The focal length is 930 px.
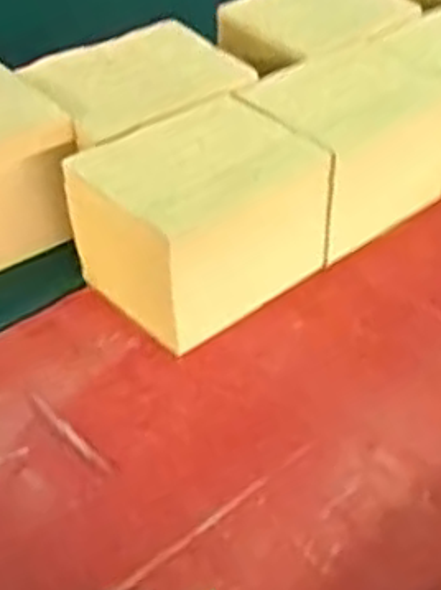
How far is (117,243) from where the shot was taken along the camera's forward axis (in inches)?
26.33

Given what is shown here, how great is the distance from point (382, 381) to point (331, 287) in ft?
0.35

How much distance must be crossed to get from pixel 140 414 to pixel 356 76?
35.0 centimetres

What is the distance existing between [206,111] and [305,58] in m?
0.13

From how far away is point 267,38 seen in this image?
84.8 centimetres

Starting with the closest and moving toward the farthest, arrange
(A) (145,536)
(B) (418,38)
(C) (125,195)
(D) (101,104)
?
(A) (145,536) → (C) (125,195) → (D) (101,104) → (B) (418,38)

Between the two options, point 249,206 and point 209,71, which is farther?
point 209,71

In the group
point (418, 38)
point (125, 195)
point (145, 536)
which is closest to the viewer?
point (145, 536)

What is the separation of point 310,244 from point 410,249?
111 mm

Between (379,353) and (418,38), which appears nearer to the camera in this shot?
(379,353)

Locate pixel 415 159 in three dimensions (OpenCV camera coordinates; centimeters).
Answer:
(17.1, -11.9, 80.0)

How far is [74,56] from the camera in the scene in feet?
2.55

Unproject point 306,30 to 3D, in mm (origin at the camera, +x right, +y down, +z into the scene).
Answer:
(80, -243, 848)

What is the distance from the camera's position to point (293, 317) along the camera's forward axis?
71.9 cm

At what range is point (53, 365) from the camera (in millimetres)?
675

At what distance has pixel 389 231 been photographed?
81.3 cm

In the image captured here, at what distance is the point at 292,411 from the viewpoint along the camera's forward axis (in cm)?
65.6

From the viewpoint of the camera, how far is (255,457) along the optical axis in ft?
2.05

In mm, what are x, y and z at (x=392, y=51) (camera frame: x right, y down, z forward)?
(157, -222, 834)

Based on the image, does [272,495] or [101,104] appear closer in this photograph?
[272,495]

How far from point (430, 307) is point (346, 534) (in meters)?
0.23

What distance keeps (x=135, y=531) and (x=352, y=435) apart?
6.51 inches

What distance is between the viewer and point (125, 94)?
742 mm
